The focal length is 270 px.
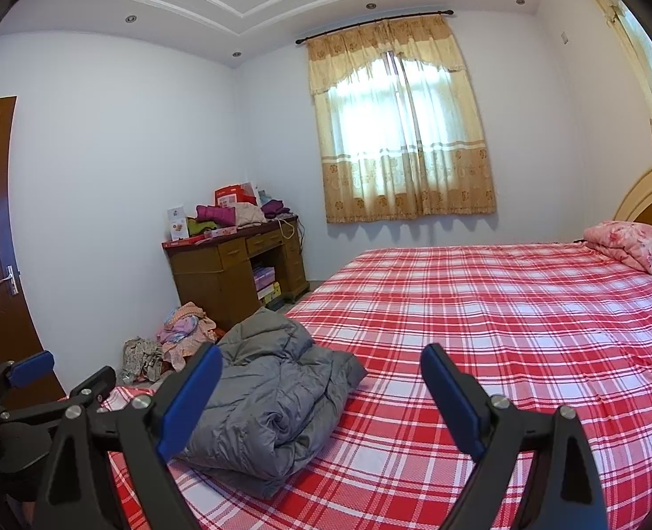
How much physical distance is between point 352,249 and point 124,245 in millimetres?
2001

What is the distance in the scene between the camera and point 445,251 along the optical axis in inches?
51.66

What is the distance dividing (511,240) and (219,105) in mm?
3146

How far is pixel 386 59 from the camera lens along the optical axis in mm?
1870

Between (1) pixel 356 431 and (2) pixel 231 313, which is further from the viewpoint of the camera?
(2) pixel 231 313

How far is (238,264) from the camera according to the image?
1.90m

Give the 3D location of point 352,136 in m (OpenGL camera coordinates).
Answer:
(0.242, 1.154, -2.226)

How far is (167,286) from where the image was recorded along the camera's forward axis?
1.92m

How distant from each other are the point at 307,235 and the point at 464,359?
237.8 centimetres

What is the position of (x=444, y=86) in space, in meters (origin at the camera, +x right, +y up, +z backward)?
(1.010, 1.513, -1.760)

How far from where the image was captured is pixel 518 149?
167.6 cm

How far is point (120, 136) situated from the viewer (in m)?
1.47

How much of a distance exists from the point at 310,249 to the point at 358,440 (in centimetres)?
248.5

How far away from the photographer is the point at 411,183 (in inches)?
83.65

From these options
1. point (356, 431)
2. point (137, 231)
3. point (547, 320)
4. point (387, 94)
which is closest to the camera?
point (356, 431)

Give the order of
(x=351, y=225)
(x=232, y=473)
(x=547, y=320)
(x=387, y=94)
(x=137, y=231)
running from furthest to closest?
(x=351, y=225) > (x=387, y=94) > (x=137, y=231) > (x=547, y=320) > (x=232, y=473)

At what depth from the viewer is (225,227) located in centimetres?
197.1

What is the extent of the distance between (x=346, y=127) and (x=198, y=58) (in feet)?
6.03

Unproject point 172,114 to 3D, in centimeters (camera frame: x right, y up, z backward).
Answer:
(-138.0, 137.9, -188.8)

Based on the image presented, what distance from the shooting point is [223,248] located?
1757 millimetres

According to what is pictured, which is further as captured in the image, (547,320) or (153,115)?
(153,115)

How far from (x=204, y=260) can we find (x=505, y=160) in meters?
2.48
